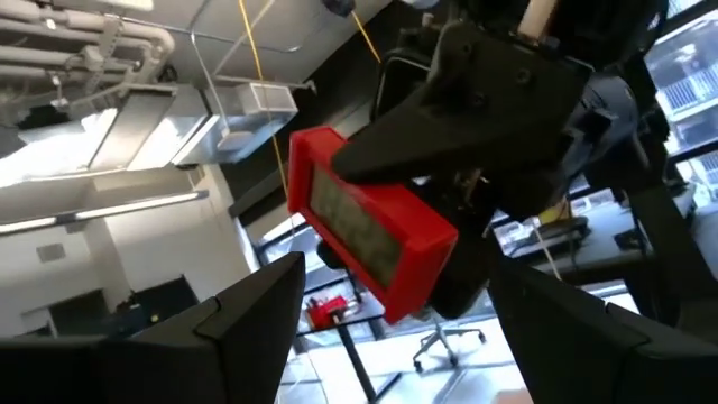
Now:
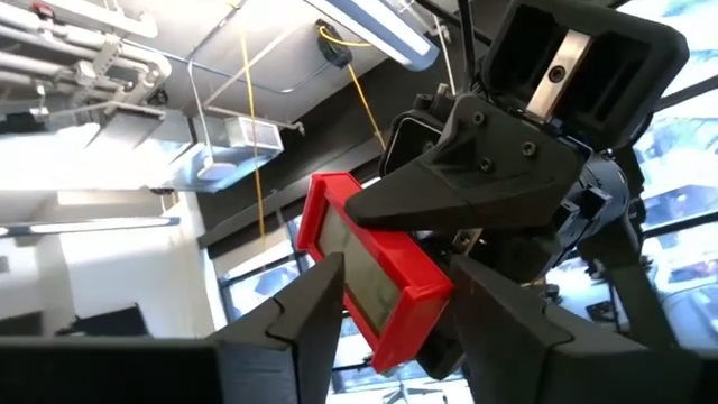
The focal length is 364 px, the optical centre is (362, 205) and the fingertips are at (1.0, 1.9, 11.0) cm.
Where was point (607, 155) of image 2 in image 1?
[614, 71]
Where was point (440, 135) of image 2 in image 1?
[428, 73]
